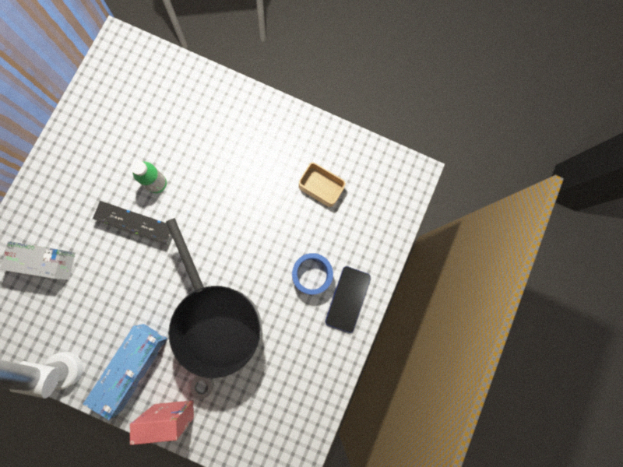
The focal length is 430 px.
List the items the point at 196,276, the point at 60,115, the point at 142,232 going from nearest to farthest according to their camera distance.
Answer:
the point at 196,276 < the point at 142,232 < the point at 60,115

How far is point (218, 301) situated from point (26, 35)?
0.723 meters

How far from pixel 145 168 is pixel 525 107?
192.3 cm

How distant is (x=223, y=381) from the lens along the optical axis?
3.435 feet

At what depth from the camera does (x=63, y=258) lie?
1.016m

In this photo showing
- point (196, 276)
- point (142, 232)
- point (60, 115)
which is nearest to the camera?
point (196, 276)

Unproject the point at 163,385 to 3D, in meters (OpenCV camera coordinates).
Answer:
(-0.354, 0.365, 1.038)

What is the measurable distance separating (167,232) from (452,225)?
102.0 cm

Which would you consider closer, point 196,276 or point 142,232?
point 196,276

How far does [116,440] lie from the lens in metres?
1.829

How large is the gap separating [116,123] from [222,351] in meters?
0.645

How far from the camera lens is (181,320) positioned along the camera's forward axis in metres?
1.028

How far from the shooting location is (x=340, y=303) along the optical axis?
1.082 metres

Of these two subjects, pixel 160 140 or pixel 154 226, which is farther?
pixel 160 140

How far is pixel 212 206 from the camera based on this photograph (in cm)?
110.6

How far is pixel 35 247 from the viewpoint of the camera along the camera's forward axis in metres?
0.997

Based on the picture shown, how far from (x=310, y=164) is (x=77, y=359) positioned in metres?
0.726

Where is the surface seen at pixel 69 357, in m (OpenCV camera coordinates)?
(-0.560, 0.288, 1.003)

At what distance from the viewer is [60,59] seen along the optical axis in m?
1.062

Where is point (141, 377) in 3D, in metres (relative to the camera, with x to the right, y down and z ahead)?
(-0.399, 0.337, 1.016)

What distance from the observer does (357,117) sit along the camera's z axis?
2.098 m

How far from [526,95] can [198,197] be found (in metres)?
1.830

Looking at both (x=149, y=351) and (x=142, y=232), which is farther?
(x=142, y=232)
